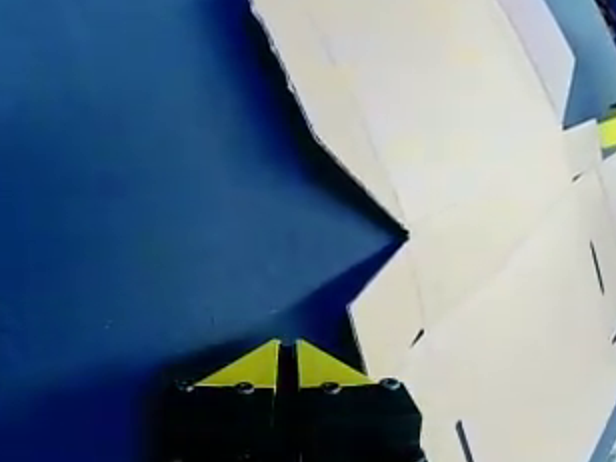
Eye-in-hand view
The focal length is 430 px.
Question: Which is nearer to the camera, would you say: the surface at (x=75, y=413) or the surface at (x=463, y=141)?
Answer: The surface at (x=75, y=413)

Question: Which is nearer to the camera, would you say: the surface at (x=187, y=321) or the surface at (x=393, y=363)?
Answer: The surface at (x=187, y=321)

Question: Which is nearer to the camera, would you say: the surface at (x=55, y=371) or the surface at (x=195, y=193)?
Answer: The surface at (x=55, y=371)

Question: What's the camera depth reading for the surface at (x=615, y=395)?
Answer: Approximately 25.2 centimetres

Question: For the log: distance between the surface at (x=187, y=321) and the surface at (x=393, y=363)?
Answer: Approximately 7.3 centimetres

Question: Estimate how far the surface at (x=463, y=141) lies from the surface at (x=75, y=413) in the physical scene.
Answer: Approximately 18.4 centimetres

